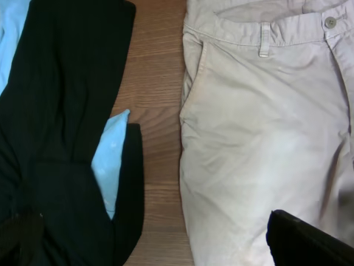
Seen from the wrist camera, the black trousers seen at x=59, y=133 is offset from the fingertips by 15.7 centimeters left.
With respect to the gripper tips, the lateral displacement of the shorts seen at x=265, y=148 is 16.9 centimeters right.
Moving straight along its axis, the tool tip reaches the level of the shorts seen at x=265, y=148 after 24.8 centimeters.
